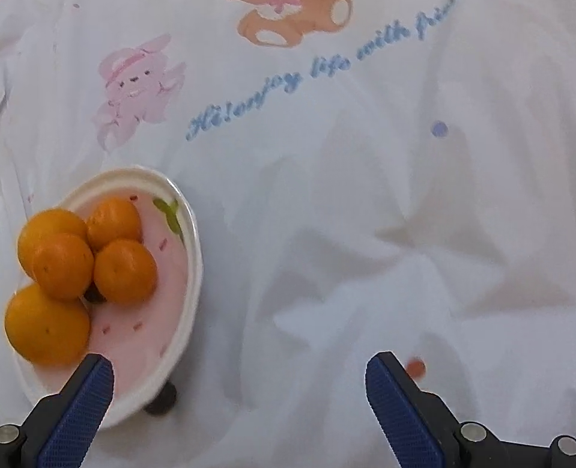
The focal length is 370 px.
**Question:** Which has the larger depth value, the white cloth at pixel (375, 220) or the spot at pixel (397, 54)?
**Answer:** The spot at pixel (397, 54) lies farther out.

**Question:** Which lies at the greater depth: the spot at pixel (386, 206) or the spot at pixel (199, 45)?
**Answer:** The spot at pixel (199, 45), it's more distant.

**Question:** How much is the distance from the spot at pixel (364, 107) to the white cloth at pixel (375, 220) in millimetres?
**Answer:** Estimated: 79 millimetres.

